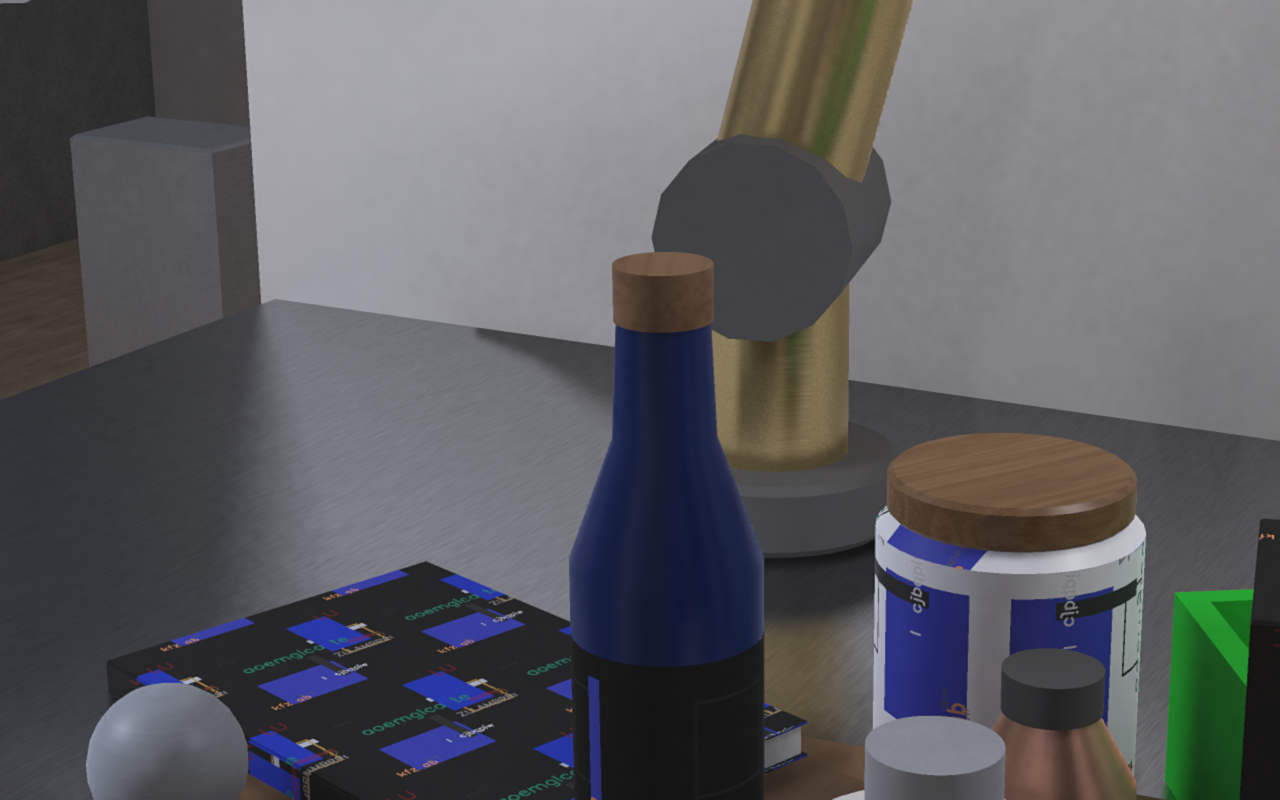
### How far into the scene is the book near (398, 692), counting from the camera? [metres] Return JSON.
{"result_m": 0.960}

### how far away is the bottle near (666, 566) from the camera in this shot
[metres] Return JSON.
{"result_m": 0.721}

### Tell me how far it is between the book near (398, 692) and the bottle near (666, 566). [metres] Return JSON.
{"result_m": 0.268}

